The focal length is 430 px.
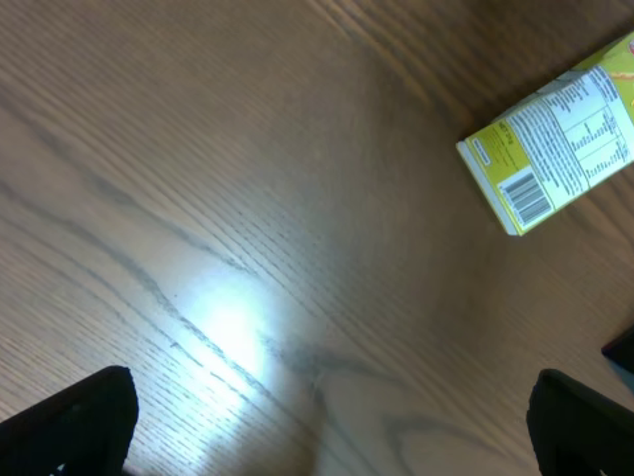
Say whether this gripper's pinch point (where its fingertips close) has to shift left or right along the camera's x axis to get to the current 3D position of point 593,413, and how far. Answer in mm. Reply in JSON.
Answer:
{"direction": "right", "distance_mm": 46}

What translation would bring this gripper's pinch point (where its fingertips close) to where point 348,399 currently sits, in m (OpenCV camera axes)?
(0.024, 0.097, 0.250)

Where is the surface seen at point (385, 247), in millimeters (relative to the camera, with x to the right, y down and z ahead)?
(52, 8, 329)

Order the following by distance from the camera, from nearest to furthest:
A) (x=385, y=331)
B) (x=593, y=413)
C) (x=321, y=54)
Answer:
(x=593, y=413) < (x=321, y=54) < (x=385, y=331)

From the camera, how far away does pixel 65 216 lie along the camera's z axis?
33.0cm

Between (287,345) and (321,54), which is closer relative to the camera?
(321,54)

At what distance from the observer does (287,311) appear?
337 mm

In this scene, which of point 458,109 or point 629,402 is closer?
point 458,109

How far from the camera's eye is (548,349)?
33.7cm

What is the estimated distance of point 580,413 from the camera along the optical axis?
0.075m

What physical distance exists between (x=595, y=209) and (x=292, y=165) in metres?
0.235

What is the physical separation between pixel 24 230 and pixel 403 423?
33.4cm

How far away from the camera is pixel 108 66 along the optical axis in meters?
0.316

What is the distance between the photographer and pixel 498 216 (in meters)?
0.307

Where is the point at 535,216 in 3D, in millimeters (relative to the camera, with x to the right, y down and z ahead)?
(152, -15, 292)

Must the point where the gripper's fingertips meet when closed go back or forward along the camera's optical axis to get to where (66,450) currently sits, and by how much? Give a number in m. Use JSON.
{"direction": "back", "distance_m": 0.022}

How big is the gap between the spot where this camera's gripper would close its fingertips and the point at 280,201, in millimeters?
241

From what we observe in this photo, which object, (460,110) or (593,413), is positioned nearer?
(593,413)

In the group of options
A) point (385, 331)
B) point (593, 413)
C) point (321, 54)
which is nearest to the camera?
point (593, 413)

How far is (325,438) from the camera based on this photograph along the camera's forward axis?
1.146ft

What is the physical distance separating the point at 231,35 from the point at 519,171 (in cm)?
22.6

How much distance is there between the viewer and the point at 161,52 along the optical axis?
31.4 centimetres

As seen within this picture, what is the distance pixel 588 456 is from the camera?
0.074 metres

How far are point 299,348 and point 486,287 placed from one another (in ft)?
0.508

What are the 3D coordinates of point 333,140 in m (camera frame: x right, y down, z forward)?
(0.013, -0.072, 0.320)

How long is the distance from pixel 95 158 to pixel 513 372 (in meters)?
0.365

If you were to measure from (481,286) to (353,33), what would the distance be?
0.213 metres
